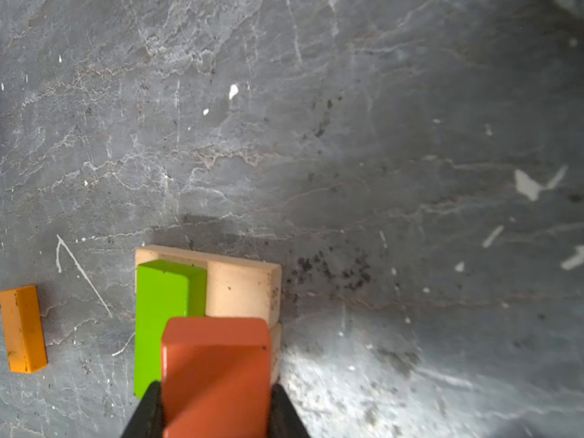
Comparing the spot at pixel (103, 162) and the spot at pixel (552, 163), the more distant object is the spot at pixel (103, 162).
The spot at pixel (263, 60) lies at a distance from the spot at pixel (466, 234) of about 10.1 cm.
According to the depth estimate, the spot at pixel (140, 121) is 15.5 cm from the camera.
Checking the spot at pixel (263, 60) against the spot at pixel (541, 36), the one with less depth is the spot at pixel (541, 36).
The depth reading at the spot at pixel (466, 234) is 12.0 cm.
